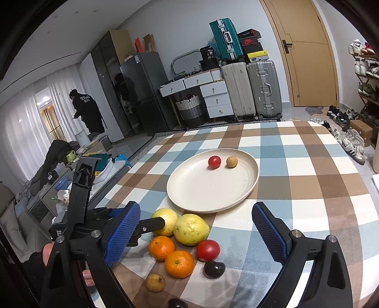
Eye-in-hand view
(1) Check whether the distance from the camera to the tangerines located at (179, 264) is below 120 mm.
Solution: no
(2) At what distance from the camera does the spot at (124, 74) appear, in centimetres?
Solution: around 203.5 cm
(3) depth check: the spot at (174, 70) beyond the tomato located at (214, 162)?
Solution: yes
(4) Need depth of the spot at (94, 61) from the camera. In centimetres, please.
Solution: around 210.0 cm
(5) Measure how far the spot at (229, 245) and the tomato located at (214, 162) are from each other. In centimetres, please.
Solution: around 19.9 cm
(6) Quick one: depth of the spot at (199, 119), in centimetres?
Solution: around 215.6 cm
